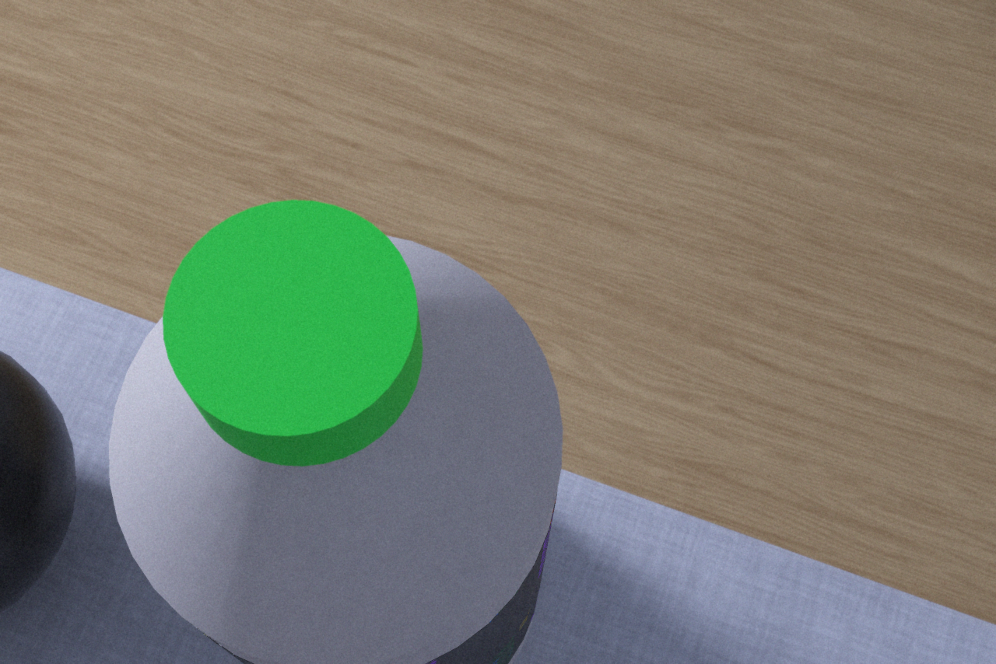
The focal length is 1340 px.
> distance camera the bottle near 338,448
Roughly is fine. Say it as you would aloud.
one hundred sixty millimetres
> the spot at pixel 650,333 vs the spot at pixel 439,562, which is further away
the spot at pixel 650,333
> Tell me the distance from the camera to the spot at pixel 345,377. Roughly is fine. Say it as you would aloud.
one hundred fifty-five millimetres
> Distance from camera to the spot at pixel 984,662: does it exceed 160 millimetres?
yes
